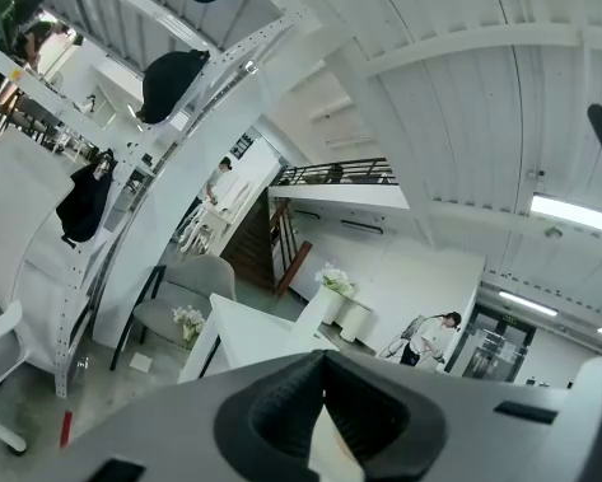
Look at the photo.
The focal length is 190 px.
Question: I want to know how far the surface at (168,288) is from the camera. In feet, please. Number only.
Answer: 3.4

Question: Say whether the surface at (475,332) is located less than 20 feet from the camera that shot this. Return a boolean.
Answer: True

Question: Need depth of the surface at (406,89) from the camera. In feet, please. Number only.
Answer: 4.5

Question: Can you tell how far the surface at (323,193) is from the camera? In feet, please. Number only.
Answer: 14.4

